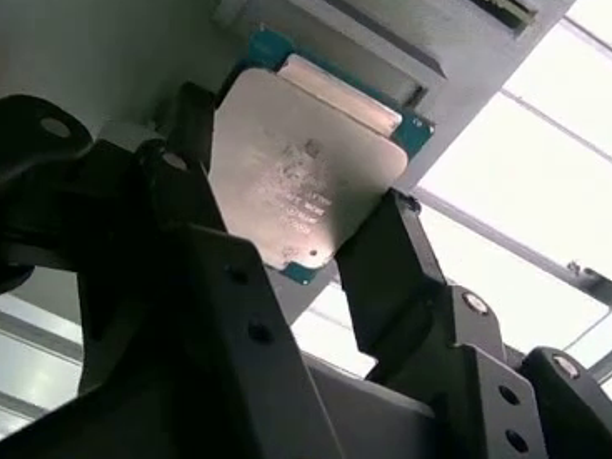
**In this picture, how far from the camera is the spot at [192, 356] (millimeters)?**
76

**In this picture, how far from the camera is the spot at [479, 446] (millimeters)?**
83

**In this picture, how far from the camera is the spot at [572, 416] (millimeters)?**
107

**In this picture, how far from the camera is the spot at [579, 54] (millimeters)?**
181

